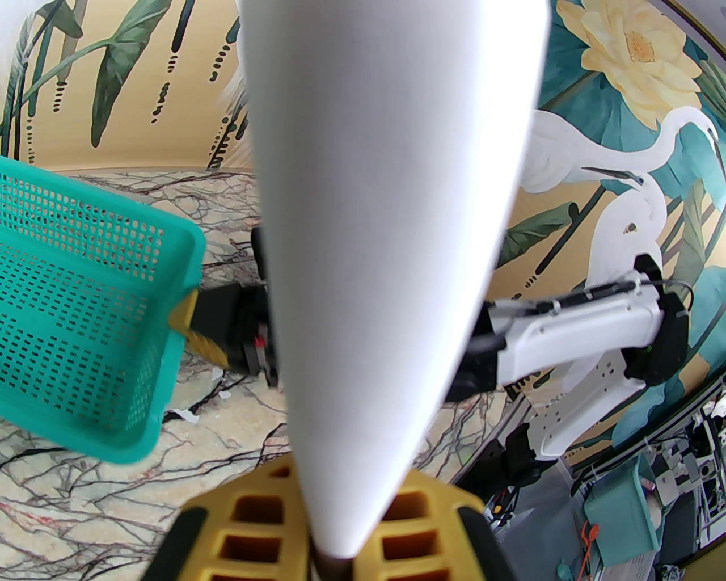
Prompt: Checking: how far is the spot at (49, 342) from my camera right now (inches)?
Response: Roughly 12.6in

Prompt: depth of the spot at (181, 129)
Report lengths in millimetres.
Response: Roughly 620mm

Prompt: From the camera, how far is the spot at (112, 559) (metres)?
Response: Roughly 0.227m

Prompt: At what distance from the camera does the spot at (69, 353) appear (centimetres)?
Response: Roughly 32.8cm

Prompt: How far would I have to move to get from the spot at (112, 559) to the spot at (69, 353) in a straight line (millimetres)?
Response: Roughly 224mm

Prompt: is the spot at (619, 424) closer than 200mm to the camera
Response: No

